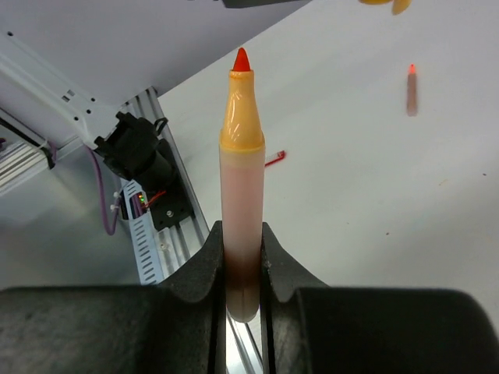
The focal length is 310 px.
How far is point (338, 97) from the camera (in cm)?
51.1
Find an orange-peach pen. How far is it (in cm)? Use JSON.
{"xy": [242, 135], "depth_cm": 8.5}
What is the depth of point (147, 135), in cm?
45.4
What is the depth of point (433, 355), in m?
0.030
